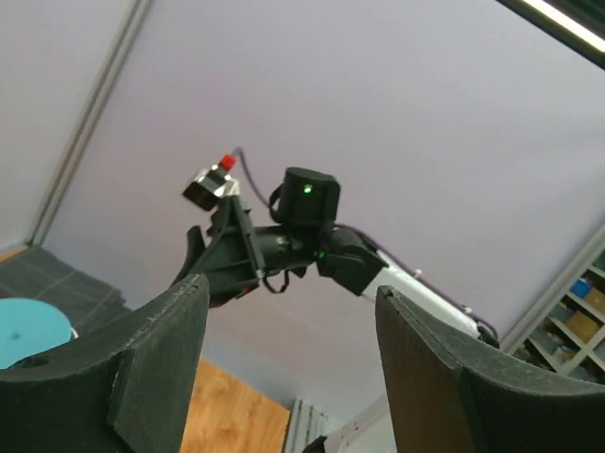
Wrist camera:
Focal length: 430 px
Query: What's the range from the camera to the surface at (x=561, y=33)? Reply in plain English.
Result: About 3313 millimetres.
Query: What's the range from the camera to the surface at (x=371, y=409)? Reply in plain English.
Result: About 664 millimetres.
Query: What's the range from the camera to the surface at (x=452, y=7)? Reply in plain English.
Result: About 797 millimetres.
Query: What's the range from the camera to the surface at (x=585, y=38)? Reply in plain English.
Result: About 3246 millimetres.
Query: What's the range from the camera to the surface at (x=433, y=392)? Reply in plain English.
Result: About 86 millimetres.
